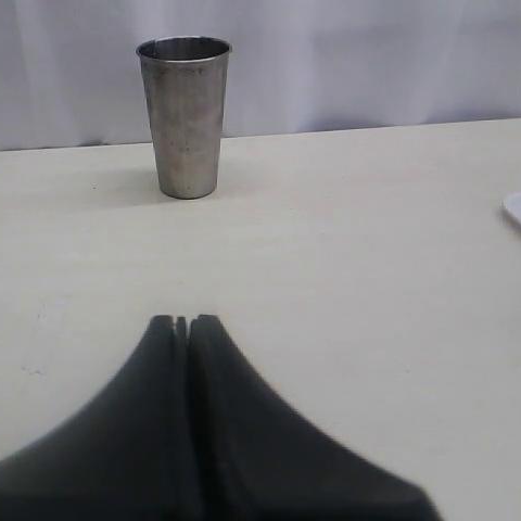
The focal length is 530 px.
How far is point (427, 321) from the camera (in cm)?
38.5
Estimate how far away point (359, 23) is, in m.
0.630
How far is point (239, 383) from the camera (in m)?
0.085
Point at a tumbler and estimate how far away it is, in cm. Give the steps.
Position in the image: (185, 113)
Edge pixels: (181, 37), (208, 194)
Apparent span = √((208 - 181)² + (194 - 37)²) = 159 px
True span ≈ 15.8 cm
Depth = focal length × true span / apparent span = 530 × 15.8 / 159 = 52.7 cm
